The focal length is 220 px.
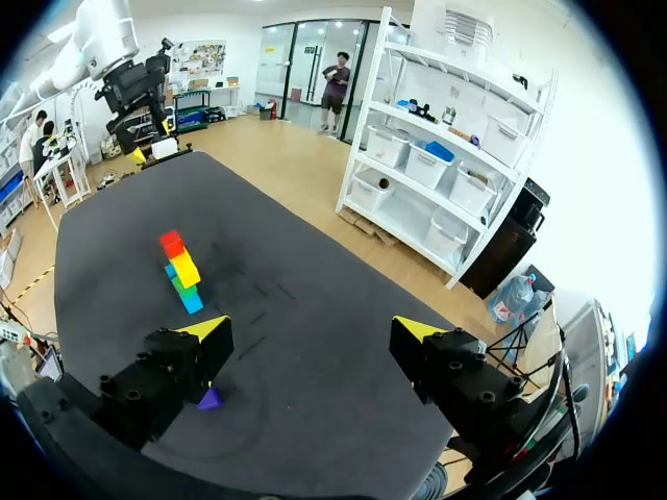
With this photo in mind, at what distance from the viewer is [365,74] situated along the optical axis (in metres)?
2.48

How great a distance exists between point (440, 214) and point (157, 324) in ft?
5.48

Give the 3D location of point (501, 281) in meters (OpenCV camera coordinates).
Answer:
(1.405, 0.299, 1.254)

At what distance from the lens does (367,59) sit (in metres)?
2.32

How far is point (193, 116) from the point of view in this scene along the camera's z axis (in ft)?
9.25

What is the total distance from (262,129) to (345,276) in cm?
351.1

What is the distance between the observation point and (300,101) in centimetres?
340.2

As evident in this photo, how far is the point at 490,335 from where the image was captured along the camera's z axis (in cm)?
114.0

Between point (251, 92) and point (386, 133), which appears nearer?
point (386, 133)

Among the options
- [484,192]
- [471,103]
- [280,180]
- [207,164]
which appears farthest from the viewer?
[280,180]

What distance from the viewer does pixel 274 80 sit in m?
3.37

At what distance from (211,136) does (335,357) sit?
3456 mm

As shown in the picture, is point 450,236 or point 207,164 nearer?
point 207,164

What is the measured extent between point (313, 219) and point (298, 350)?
1.47 m

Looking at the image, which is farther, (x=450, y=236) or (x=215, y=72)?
(x=215, y=72)

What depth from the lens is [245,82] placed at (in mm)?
3317

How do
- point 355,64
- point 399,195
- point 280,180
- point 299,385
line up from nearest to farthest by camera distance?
point 299,385
point 399,195
point 280,180
point 355,64

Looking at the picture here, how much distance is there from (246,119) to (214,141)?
130.6cm

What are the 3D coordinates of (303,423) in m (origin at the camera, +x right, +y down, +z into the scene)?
(-0.023, 0.258, 0.237)

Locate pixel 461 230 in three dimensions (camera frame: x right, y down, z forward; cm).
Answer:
(100.9, -8.9, 134.4)

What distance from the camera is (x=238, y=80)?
315.4 centimetres

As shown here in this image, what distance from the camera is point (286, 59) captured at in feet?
9.79

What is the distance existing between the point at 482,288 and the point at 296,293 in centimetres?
166.4
